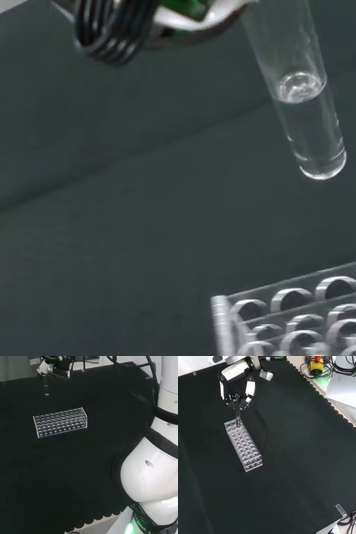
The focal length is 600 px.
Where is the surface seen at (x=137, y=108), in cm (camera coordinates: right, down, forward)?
(-3.8, -6.5, 56.7)

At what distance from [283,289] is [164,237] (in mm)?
106

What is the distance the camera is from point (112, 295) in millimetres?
455

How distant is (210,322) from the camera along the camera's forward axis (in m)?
0.412

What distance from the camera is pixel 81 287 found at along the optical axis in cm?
47.0

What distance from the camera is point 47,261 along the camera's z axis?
500 millimetres

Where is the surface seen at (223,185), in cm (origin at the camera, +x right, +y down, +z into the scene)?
(3.5, 0.6, 47.5)

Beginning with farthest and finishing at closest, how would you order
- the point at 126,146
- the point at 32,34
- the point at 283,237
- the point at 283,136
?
1. the point at 32,34
2. the point at 126,146
3. the point at 283,136
4. the point at 283,237

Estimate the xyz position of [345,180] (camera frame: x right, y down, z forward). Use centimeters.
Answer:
(11.7, 0.2, 43.7)

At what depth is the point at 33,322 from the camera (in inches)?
18.43

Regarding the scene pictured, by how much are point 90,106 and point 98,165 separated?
0.082m

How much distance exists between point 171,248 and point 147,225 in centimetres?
3.3

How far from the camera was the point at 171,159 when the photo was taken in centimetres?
51.3

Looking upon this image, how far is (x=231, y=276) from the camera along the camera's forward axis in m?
0.426

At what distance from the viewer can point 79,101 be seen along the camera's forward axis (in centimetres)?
60.7

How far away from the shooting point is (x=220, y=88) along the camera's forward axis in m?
0.539

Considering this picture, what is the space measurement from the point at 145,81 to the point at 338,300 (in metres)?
0.292

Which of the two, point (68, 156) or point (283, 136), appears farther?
point (68, 156)

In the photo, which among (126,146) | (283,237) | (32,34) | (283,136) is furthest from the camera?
(32,34)

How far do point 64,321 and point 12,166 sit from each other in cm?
19.5

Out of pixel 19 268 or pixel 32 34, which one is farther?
pixel 32 34

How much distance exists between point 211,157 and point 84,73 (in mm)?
205

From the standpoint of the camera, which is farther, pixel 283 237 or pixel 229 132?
pixel 229 132
